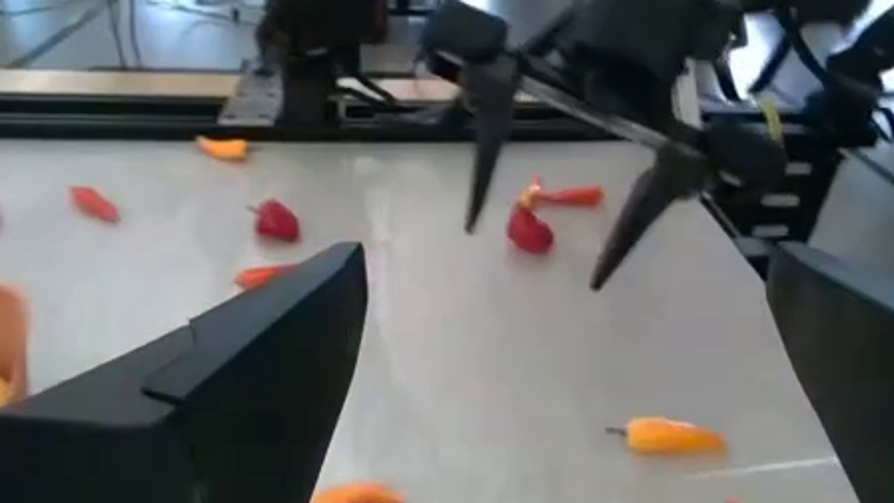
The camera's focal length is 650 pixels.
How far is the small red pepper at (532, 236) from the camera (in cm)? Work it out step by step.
Real span ≈ 4.0 cm
Edges: (511, 214), (547, 251)
Span in pixels = √((547 - 511)² + (251 - 214)²) = 52 px
Depth = focal length · real span / span in pixels = 650 · 4.0 / 52 = 50.0 cm
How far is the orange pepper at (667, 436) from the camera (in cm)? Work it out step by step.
Real span ≈ 5.6 cm
Edges: (621, 436), (721, 436)
Span in pixels = 721 - 621 = 100 px
Depth = focal length · real span / span in pixels = 650 · 5.6 / 100 = 36.4 cm
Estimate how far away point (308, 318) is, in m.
0.083
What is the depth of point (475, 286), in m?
0.461
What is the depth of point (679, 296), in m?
0.471
